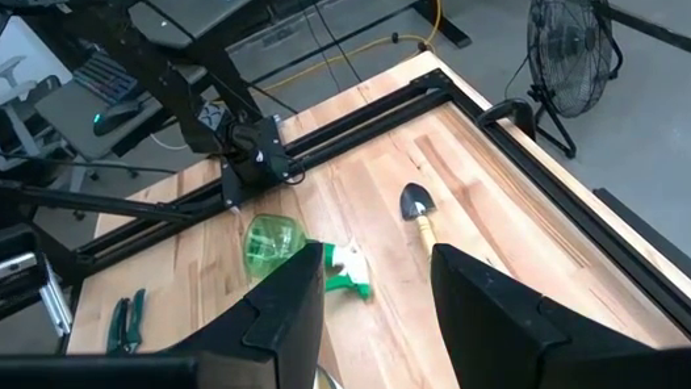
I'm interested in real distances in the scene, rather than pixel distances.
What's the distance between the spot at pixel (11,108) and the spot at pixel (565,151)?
3.06 metres
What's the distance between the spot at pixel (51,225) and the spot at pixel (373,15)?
2.76 metres
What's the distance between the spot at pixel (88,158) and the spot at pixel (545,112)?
1.67 metres
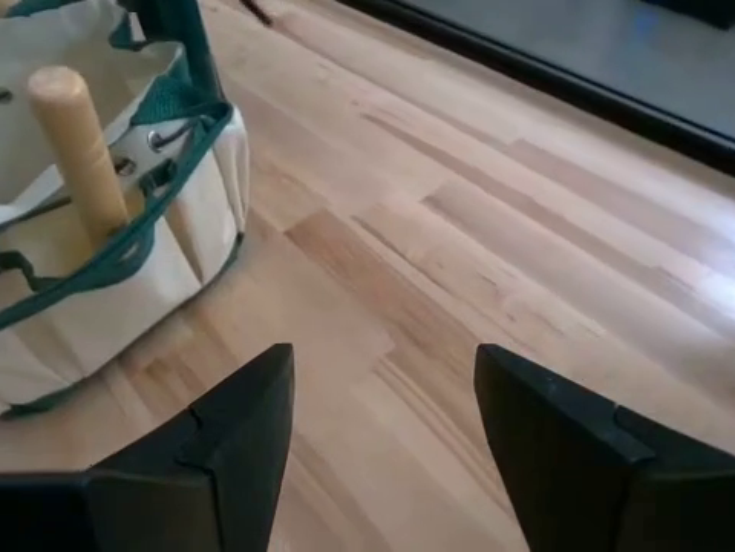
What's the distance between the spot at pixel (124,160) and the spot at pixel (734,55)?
2.88 metres
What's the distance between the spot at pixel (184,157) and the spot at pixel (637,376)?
0.26 metres
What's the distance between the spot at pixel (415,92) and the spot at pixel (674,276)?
0.26 metres
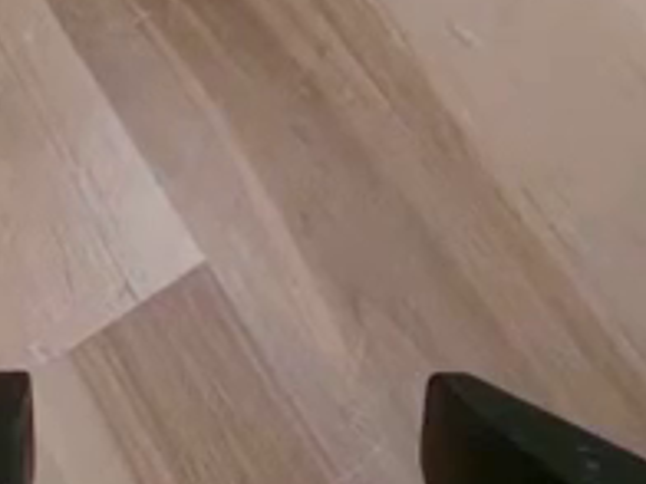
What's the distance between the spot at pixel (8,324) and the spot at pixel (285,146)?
0.06 metres
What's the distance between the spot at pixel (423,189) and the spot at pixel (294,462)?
0.05 metres
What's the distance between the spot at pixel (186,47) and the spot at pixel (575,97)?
0.07 metres
